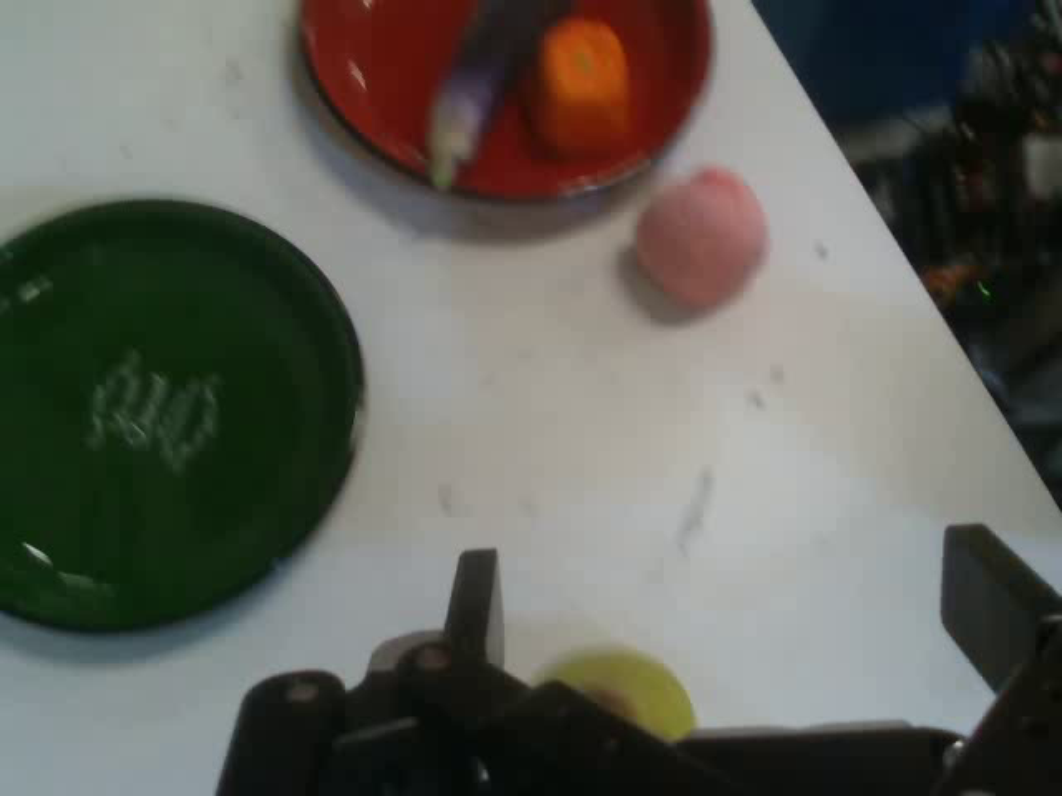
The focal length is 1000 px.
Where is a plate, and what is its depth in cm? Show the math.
Pixel: (166, 413)
Endpoints: (182, 203), (182, 619)
Size in pixels = 619 - 203 = 416 px
Physical size ≈ 21.7 cm
Distance from the camera = focal length · physical size / size in pixels = 1000 · 21.7 / 416 = 52.2 cm
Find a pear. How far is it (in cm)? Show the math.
Pixel: (628, 690)
Endpoints: (563, 655), (694, 715)
Size in pixels = √((694 - 563)² + (715 - 655)²) = 144 px
Physical size ≈ 6.8 cm
Distance from the camera = focal length · physical size / size in pixels = 1000 · 6.8 / 144 = 47.2 cm
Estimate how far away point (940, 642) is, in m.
0.52
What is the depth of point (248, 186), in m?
0.58
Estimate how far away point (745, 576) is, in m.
0.52
